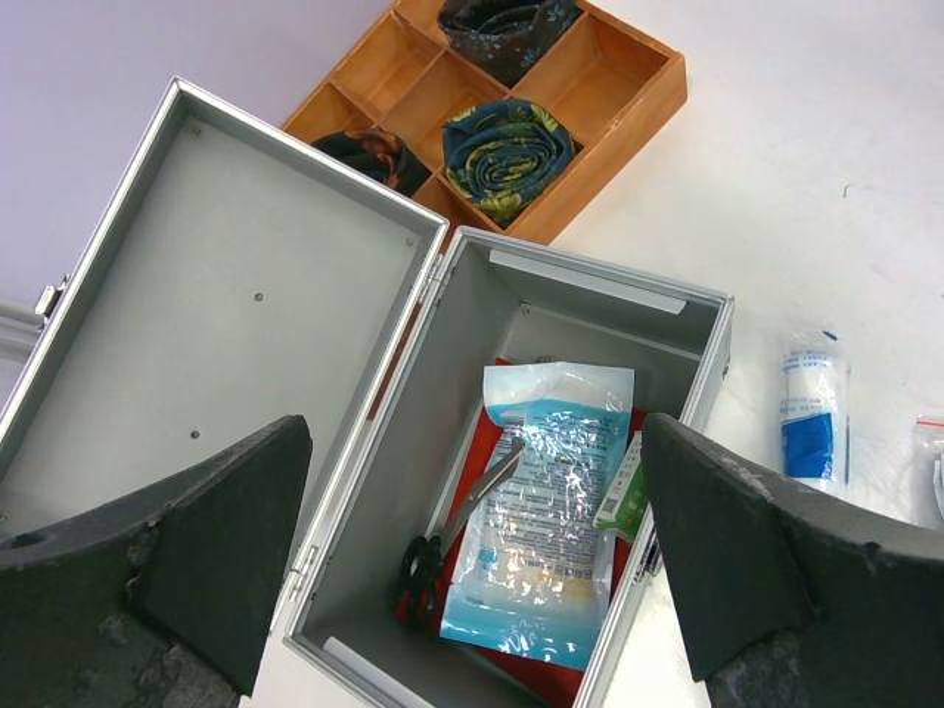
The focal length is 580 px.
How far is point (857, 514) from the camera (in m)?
0.084
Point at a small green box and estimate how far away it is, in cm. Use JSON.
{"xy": [627, 488], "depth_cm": 32.1}
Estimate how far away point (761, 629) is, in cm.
8.6
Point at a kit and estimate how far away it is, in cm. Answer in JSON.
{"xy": [590, 288], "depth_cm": 30.7}
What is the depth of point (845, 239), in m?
0.365
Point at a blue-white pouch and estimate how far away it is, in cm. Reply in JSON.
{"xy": [546, 522], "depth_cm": 33.3}
